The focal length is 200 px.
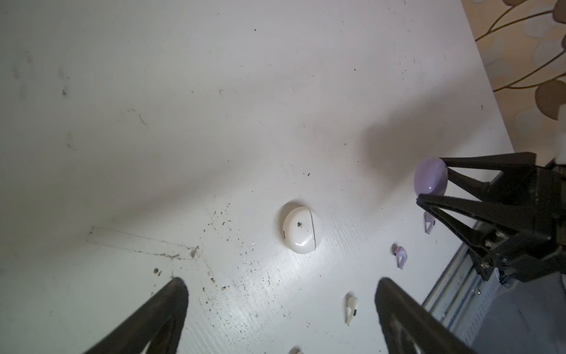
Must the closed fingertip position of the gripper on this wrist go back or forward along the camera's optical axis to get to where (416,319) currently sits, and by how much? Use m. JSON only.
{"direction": "back", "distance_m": 0.025}

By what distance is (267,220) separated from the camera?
0.743 feet

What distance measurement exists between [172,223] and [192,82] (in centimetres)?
13.7

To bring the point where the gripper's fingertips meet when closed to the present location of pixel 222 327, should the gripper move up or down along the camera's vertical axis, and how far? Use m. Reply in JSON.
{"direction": "down", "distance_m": 0.089}

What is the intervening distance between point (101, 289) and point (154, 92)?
16.8cm

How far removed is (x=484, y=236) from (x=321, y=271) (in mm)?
168

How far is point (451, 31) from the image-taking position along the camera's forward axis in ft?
1.49

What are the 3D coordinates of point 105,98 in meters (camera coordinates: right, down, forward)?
(-0.159, -0.066, 0.177)

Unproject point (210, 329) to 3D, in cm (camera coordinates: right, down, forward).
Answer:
(-7.0, 13.9, 19.2)

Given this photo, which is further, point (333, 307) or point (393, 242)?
point (393, 242)

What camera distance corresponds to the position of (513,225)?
16.2 cm

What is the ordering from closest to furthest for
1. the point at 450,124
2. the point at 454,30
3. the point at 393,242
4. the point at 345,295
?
the point at 345,295
the point at 393,242
the point at 450,124
the point at 454,30

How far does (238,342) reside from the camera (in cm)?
20.1

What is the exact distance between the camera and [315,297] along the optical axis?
0.24m

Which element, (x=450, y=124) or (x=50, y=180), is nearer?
(x=50, y=180)

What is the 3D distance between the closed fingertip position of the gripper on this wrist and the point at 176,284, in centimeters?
4.7

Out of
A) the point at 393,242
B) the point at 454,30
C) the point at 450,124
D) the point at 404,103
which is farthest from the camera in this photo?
the point at 454,30

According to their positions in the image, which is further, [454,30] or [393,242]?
[454,30]

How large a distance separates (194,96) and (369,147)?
25.0 centimetres

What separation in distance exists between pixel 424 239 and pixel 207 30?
16.89 inches

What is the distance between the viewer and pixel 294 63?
26.5cm

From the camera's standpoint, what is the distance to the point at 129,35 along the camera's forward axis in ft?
0.62

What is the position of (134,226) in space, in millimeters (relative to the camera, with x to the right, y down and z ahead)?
(-132, 41, 176)

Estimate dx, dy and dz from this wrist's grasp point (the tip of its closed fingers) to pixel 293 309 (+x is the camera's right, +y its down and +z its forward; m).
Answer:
(0.013, 0.093, 0.134)

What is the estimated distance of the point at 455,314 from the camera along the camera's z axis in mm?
343

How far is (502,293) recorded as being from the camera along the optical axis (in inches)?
16.24

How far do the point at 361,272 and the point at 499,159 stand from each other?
7.63 inches
